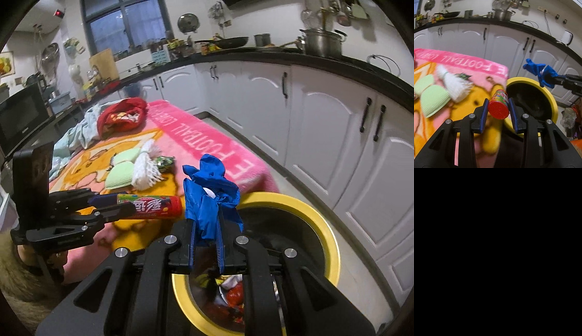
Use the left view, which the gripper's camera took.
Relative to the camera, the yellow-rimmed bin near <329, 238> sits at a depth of 7.3 in.
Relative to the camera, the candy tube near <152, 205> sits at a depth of 7.3 in.
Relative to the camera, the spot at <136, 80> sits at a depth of 50.5 in.
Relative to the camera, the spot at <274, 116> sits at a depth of 30.4 in.
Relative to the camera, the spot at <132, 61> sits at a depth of 60.5 in.
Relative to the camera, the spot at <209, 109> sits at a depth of 65.1 in.
